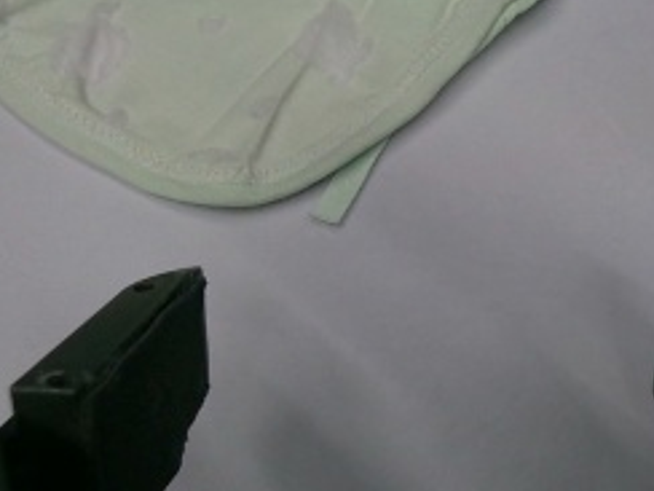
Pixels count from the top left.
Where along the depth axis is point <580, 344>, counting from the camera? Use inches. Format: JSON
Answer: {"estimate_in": 4.6}
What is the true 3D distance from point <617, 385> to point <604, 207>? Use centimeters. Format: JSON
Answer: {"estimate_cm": 4.2}
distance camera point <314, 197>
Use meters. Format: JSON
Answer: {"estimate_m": 0.140}
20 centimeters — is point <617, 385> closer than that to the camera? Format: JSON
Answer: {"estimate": true}
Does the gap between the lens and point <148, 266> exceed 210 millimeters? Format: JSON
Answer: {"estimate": false}
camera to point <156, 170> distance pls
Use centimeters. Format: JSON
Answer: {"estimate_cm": 14.5}
